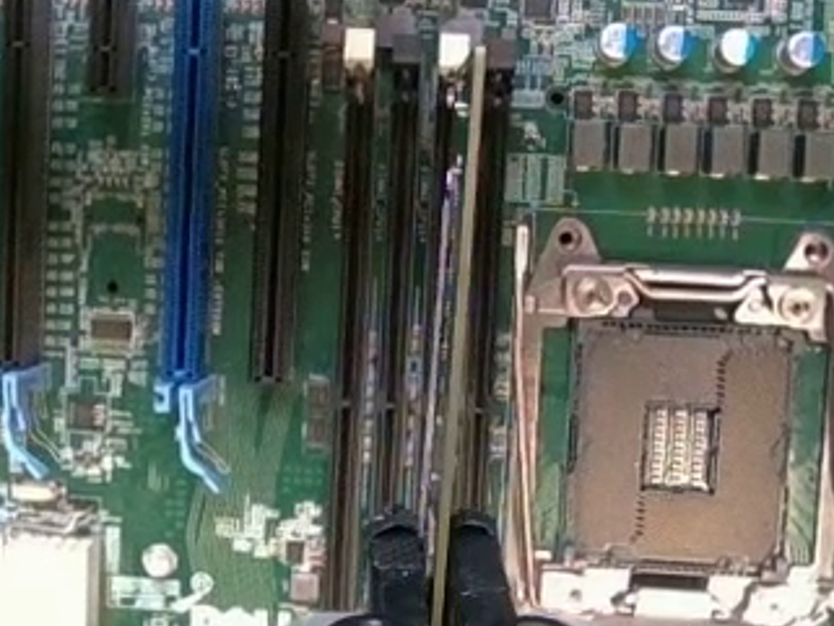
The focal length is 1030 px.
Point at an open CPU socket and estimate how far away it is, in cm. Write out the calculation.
Location: (676, 437)
Edge pixels: (681, 621), (696, 268)
Span in pixels = √((696 - 681)² + (621 - 268)²) = 353 px
True span ≈ 8.1 cm
Distance from the camera = focal length × true span / span in pixels = 1030 × 8.1 / 353 = 23.6 cm
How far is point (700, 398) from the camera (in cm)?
23.5
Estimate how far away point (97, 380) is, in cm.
24.5
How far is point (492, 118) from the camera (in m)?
0.230
